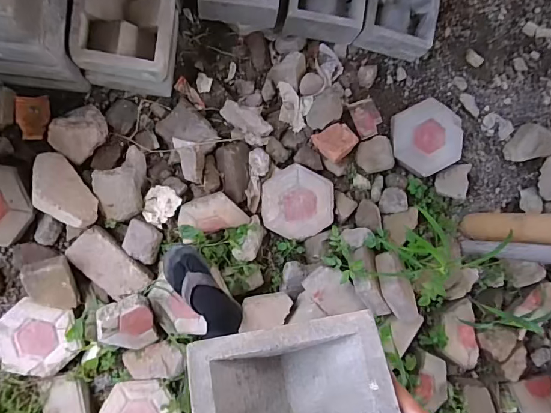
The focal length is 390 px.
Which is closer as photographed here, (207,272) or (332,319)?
(332,319)

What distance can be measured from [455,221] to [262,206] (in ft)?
1.971

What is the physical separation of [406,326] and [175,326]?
2.119ft

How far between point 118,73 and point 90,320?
24.60 inches

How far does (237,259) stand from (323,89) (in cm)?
52.5

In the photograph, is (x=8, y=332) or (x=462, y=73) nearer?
(x=8, y=332)

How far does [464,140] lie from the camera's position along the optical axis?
1.161m

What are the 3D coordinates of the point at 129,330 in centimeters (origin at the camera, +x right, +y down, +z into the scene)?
(-37.5, 31.9, 99.0)

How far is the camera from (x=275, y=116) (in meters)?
1.113

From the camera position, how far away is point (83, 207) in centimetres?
94.1

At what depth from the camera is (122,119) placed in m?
1.043

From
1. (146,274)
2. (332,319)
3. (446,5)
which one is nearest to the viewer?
(332,319)

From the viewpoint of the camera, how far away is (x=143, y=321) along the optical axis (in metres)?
0.999

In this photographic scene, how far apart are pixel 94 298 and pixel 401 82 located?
1.045 m

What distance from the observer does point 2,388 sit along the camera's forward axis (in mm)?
971

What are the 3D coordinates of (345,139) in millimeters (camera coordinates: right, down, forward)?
(190, -183, 1083)

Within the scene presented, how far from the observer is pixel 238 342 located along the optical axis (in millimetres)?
405

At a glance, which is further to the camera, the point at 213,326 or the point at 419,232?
the point at 419,232

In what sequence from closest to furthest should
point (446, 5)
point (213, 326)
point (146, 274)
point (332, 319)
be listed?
point (332, 319), point (213, 326), point (146, 274), point (446, 5)

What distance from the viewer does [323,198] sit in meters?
1.101

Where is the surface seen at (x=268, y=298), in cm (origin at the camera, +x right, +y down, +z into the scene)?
(-2.1, 25.2, 106.5)

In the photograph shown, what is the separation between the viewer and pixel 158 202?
41.10 inches

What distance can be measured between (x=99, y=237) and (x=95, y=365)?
0.346 metres
